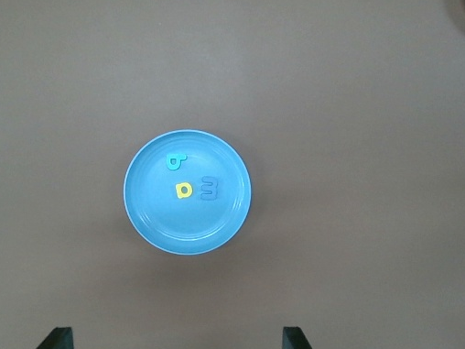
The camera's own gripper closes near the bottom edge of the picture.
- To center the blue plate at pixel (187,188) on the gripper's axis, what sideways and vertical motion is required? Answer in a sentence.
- Move the gripper 1.3 cm left and 4.7 cm up.
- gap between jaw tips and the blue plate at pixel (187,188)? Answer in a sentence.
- I'd put it at 41.0 cm.
